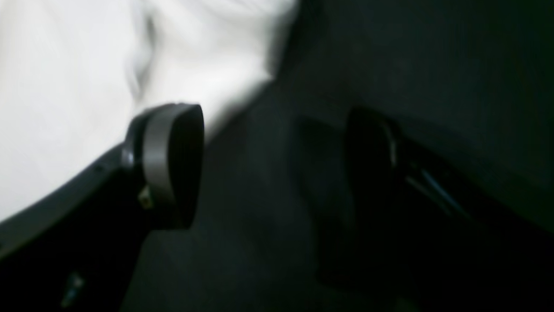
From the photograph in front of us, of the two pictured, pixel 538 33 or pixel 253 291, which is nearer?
pixel 538 33

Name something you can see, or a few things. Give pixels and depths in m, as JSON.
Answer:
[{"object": "T-shirt", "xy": [60, 63], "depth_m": 0.298}]

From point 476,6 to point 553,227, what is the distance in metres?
0.090

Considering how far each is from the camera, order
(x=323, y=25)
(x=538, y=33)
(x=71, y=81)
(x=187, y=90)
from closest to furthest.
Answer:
(x=538, y=33), (x=323, y=25), (x=187, y=90), (x=71, y=81)

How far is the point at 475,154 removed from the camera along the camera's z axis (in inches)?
4.77

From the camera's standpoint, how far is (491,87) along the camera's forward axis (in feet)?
0.381

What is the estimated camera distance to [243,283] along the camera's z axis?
196 mm

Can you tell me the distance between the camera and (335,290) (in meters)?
0.163

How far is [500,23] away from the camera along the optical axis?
113mm

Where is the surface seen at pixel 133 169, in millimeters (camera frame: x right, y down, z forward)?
(-37, 4, 75)

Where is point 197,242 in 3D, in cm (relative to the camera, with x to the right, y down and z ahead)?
(-5.8, 6.3, 21.5)

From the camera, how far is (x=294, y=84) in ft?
0.527

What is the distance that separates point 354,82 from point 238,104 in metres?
0.073

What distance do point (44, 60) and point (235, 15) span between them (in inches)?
10.70

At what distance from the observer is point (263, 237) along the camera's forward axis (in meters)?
0.182

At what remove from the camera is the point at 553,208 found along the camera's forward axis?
0.111 meters

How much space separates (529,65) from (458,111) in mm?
28

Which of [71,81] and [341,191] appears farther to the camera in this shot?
[71,81]
